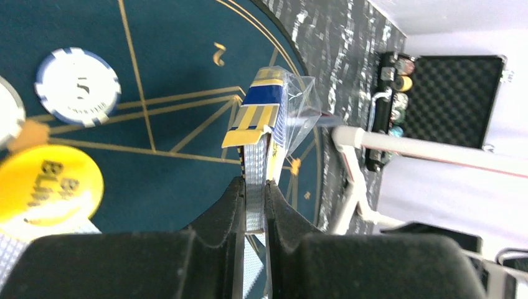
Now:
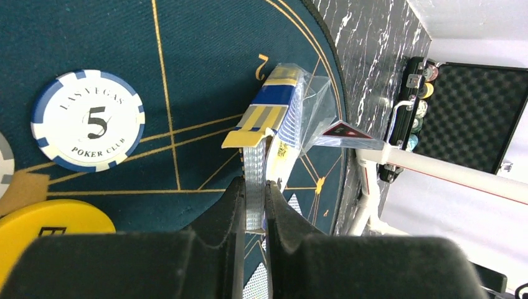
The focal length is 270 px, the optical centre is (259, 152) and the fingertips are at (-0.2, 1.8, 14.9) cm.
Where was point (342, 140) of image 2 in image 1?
[313, 122]
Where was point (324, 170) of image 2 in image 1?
[298, 152]
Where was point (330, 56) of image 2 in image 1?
[288, 48]
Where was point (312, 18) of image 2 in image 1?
[264, 15]
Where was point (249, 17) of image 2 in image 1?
[202, 12]
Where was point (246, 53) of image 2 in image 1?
[203, 42]
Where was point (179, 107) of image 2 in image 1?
[148, 81]
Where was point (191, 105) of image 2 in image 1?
[158, 81]
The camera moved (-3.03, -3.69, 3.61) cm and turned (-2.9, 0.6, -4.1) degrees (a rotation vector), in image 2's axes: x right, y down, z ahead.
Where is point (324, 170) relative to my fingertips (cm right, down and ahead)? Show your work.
In image 1: (298, 152)
Lens distortion: small
Without the rotation = (298, 152) rotated by (2.9, -0.6, 4.1) degrees = (296, 141)
Disparity in y = 141 − 170 = -29 px
Pixels from centre = 141 − 152 = -11 px
Depth = (focal length × move down − pixels from centre × move ahead) / disparity = (270 × (-3.69) − (-11) × 3.61) / (-29) = (-996.3 − (-39.71)) / (-29) = -956.59 / (-29) = 33.0 cm
Right of the camera = (x − centre x) × depth / focal length = (324 − 259) × 33.0 / 270 = 7.9 cm
Down from the camera = (y − centre y) × depth / focal length = (170 − 152) × 33.0 / 270 = 2.2 cm
From the fingertips = (right, down, depth) − fingertips = (7.9, 2.2, 33.0) − (-0.2, 1.8, 14.9) = (8.1, 0.4, 18.1) cm
Would the fingertips close on that exact spot? no
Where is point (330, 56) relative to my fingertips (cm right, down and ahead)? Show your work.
In image 1: (288, 48)
Lens distortion: small
Without the rotation = (288, 48) rotated by (2.9, -0.6, 4.1) degrees = (294, 34)
Disparity in x = 294 − 330 = -36 px
Pixels from centre = 294 − 259 = 35 px
Depth = (focal length × move right − pixels from centre × move ahead) / disparity = (270 × (-3.03) − 35 × 3.61) / (-36) = (-818.1 − 126.35) / (-36) = -944.45 / (-36) = 26.2 cm
Right of the camera = (x − centre x) × depth / focal length = (330 − 259) × 26.2 / 270 = 6.9 cm
Down from the camera = (y − centre y) × depth / focal length = (56 − 152) × 26.2 / 270 = -9.3 cm
From the fingertips = (right, down, depth) − fingertips = (6.9, -9.3, 26.2) − (-0.2, 1.8, 14.9) = (7.1, -11.1, 11.3) cm
Would the fingertips close on that exact spot? no
